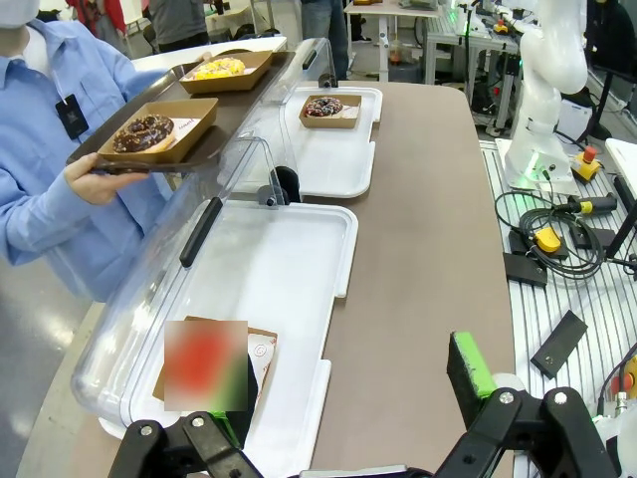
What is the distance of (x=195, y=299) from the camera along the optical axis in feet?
1.779

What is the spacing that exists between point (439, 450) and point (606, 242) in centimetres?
70.0

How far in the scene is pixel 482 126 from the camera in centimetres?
234.6

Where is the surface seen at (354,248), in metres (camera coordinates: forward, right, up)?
(0.590, 0.061, -0.007)

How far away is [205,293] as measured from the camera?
548mm

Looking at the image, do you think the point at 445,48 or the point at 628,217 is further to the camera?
the point at 445,48

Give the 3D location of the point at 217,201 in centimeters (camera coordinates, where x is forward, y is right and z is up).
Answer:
(39.5, -11.3, 4.8)

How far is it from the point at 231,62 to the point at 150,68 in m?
1.250

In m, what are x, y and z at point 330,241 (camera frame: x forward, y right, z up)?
(0.594, 0.022, 0.005)

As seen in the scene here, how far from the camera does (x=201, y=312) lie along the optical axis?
0.525 metres

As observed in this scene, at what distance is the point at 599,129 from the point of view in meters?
2.201

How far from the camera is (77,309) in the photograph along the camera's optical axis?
5.249 ft

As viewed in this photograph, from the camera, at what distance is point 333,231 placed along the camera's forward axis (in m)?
0.606

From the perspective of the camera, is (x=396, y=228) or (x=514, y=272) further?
(x=514, y=272)

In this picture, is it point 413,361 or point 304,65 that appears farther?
point 304,65

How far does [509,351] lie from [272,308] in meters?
0.350

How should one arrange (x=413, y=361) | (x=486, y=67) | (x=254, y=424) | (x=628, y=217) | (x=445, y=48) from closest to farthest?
(x=254, y=424) → (x=413, y=361) → (x=628, y=217) → (x=486, y=67) → (x=445, y=48)

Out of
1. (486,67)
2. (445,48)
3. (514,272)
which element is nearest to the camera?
(514,272)

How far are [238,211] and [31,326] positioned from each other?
1.785 metres

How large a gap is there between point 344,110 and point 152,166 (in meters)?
0.590

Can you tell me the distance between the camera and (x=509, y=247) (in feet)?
2.399

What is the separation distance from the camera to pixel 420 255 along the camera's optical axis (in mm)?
569

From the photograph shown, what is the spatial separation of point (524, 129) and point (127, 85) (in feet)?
3.134
